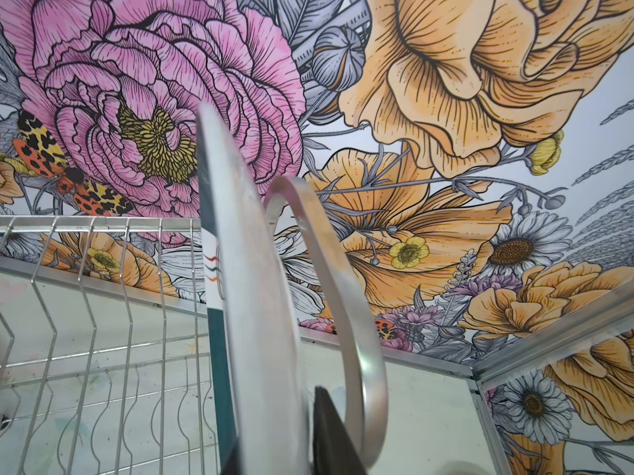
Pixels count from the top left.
Q1. Estimate the distance between the camera and the spot at pixel 21,41.
Options: 0.254 m | 0.118 m
A1. 0.254 m

Q2. Am I right that the spot at pixel 411,225 is closer to the camera than the spot at pixel 558,306, or not?
Options: No | Yes
A2. Yes

Q3. In this picture, how far from the camera is the spot at pixel 432,303?
Options: 0.509 m | 0.847 m
A3. 0.509 m

Q4. Depth of the spot at pixel 491,401 from the viewer?
Options: 0.134 m | 0.062 m | 0.628 m | 0.290 m
A4. 0.628 m

Q5. What is the distance between the camera and the spot at pixel 505,431?
Options: 0.359 m | 0.585 m | 0.951 m
A5. 0.585 m

Q6. Can you tell how far the spot at pixel 96,94 is from the camera?
Options: 0.286 m | 0.567 m
A6. 0.286 m

Q7. How long would a straight line from the spot at pixel 96,94 to the spot at pixel 411,225 be?
Options: 0.421 m | 0.764 m
A7. 0.421 m

